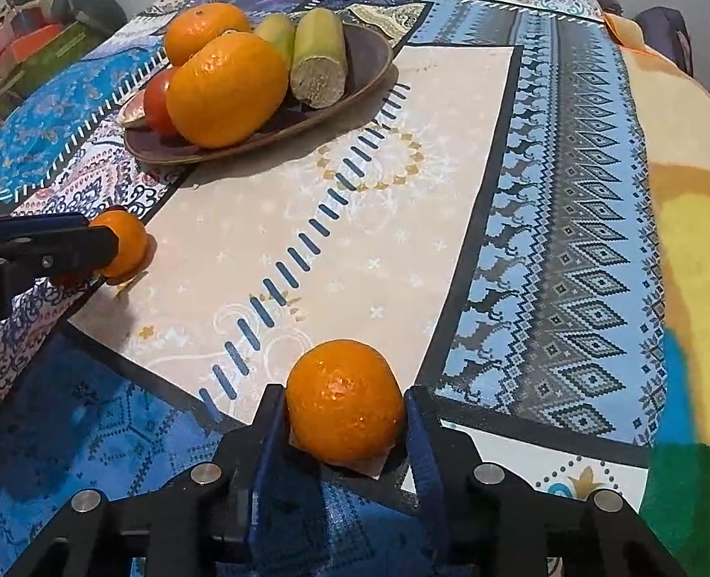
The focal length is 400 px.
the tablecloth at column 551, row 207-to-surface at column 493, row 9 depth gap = 0.149 metres
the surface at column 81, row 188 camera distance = 0.234 metres
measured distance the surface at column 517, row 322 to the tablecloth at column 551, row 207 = 0.061 metres
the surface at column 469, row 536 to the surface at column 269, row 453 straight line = 0.047 metres
